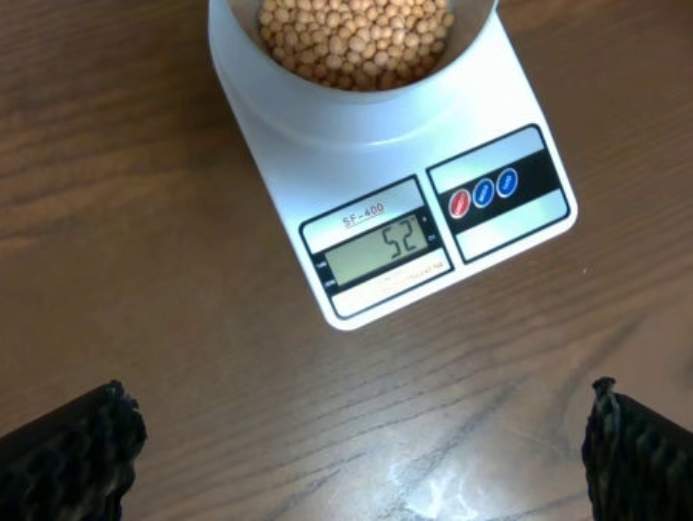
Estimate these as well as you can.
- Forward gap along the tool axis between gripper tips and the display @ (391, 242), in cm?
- 17 centimeters more.
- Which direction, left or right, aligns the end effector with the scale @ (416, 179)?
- My answer: right.
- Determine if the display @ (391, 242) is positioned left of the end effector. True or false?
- False.
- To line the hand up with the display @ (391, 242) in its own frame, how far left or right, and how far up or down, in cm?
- You'd move 1 centimeter to the right and 4 centimeters down.
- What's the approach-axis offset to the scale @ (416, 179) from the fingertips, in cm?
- 18 centimeters more.
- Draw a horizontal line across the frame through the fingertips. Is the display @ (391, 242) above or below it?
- In the frame, the display @ (391, 242) is above the fingertips.
